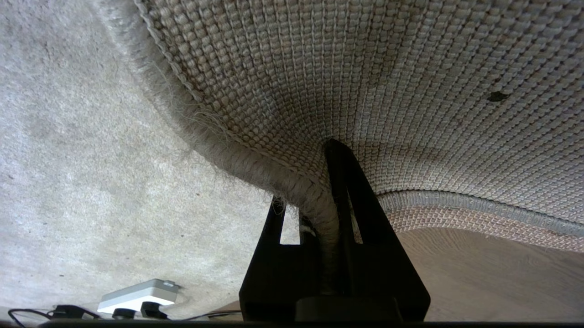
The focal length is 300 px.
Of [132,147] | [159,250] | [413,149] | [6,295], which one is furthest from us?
[6,295]

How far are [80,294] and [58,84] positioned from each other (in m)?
0.56

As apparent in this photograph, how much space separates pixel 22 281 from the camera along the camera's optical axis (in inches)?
20.53

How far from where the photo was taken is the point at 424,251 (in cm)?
40.8

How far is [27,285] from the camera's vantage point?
539 mm

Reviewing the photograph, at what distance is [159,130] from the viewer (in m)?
0.23

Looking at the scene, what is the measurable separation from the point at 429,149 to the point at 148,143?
0.21 metres

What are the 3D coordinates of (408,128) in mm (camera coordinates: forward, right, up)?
(158, 60, 21)

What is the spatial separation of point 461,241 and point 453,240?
0.041 feet

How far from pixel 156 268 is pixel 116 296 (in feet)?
0.53

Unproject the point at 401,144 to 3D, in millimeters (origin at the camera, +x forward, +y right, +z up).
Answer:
(168, 60, 13)

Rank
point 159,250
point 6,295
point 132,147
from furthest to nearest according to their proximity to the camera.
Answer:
point 6,295 > point 159,250 > point 132,147

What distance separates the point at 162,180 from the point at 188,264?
0.23 meters

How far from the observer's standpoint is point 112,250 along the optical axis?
0.42 metres

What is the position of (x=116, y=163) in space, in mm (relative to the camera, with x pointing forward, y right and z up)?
(266, -160, 4)

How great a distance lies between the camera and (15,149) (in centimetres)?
24.7

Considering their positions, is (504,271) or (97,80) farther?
(504,271)

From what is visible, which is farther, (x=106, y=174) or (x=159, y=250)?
(x=159, y=250)

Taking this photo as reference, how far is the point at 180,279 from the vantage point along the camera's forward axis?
1.711 feet

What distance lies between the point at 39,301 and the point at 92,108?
64.3 centimetres

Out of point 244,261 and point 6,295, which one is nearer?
point 244,261

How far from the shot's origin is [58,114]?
0.22m

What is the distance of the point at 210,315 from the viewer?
0.72 metres
